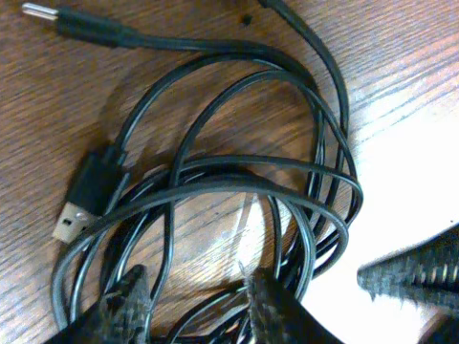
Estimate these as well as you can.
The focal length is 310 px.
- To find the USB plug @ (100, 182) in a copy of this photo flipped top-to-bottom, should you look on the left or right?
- left
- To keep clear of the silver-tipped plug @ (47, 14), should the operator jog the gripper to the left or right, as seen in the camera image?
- right
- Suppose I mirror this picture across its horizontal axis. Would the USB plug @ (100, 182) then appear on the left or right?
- left
